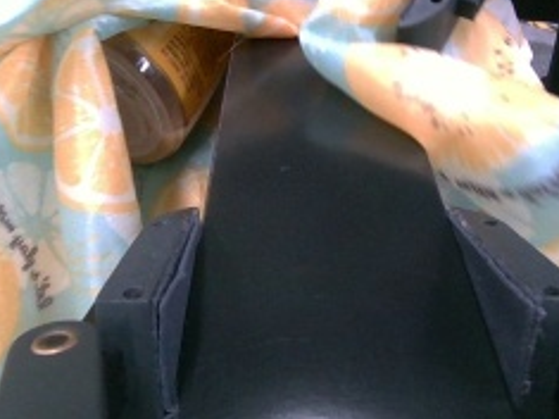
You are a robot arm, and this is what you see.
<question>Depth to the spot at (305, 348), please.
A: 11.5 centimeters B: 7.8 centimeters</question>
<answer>B: 7.8 centimeters</answer>
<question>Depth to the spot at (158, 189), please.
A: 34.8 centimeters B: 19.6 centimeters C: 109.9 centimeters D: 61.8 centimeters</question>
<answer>B: 19.6 centimeters</answer>
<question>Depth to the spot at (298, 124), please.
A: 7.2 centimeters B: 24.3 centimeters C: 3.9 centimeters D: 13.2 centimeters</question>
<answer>D: 13.2 centimeters</answer>
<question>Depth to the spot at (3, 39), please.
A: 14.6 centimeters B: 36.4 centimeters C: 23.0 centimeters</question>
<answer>A: 14.6 centimeters</answer>
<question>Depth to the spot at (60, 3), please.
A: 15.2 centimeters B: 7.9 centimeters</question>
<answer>A: 15.2 centimeters</answer>
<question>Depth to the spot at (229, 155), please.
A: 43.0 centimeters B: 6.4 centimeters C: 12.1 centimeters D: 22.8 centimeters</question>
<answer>C: 12.1 centimeters</answer>
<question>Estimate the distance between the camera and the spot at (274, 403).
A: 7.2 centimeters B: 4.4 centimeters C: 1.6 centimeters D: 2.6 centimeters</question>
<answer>A: 7.2 centimeters</answer>
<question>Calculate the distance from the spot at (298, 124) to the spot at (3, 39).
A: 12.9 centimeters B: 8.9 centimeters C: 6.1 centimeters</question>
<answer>B: 8.9 centimeters</answer>
